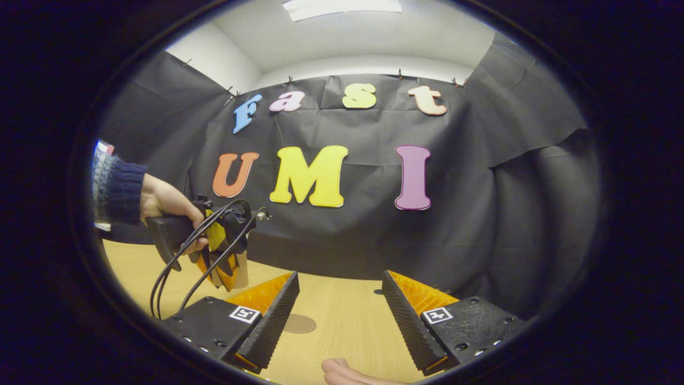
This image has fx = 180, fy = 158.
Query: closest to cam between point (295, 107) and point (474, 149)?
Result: point (474, 149)
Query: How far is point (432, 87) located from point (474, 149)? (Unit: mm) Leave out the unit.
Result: 496
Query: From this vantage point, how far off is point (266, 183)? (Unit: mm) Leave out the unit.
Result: 788
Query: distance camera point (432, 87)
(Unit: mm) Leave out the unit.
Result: 707
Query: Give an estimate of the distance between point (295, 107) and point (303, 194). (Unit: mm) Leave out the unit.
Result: 634
